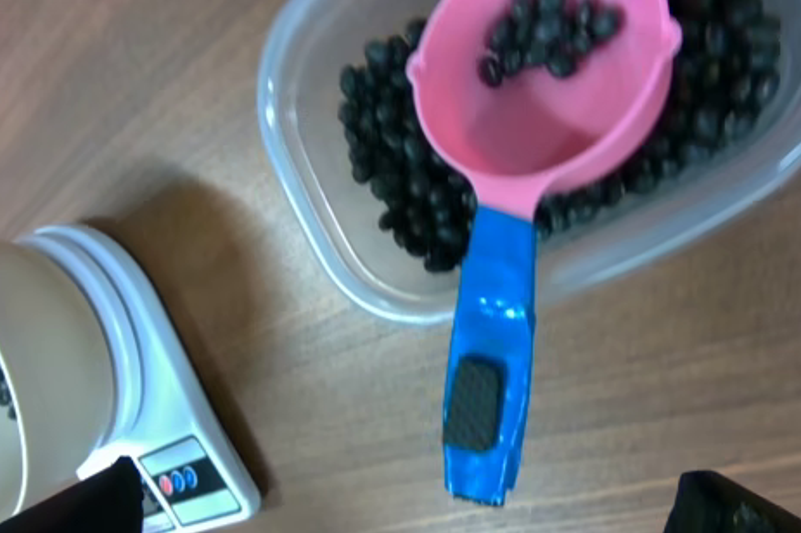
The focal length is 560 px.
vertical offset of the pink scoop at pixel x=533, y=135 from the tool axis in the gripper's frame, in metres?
0.042 metres up
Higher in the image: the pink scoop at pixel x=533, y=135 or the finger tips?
the pink scoop at pixel x=533, y=135
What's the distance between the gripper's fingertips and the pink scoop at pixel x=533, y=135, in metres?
~0.124 metres
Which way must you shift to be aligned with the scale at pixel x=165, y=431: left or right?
left
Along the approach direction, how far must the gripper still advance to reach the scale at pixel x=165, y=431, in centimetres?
~20.1 centimetres
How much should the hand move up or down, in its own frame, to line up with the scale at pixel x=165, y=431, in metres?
0.149 metres down
